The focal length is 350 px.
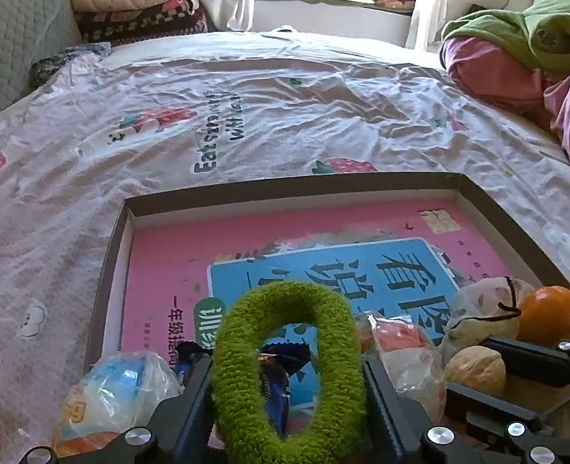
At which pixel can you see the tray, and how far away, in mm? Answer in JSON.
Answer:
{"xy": [117, 257], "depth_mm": 216}

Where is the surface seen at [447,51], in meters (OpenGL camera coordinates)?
(0.456, 0.534, -0.841)

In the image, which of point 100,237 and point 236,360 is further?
point 100,237

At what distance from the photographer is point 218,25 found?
205.3cm

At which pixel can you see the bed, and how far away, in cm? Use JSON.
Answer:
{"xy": [242, 103], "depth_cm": 49.4}

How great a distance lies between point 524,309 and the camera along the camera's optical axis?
16.0 cm

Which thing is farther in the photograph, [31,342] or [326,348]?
[31,342]

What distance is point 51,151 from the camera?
0.371 m

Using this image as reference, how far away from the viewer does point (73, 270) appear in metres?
0.224

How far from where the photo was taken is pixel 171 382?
0.109 m

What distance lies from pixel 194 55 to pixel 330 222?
2.813 ft

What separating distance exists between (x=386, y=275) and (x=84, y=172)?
313 mm

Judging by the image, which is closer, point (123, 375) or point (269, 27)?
point (123, 375)

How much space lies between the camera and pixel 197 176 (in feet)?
1.114

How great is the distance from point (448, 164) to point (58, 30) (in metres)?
1.490

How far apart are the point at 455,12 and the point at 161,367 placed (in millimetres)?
3299

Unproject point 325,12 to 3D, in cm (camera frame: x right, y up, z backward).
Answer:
(29.9, 172.6, -235.0)

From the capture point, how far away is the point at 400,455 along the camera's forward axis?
65 mm

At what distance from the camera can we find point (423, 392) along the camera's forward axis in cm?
11.1

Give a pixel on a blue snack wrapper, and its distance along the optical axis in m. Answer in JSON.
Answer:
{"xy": [273, 388], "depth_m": 0.132}
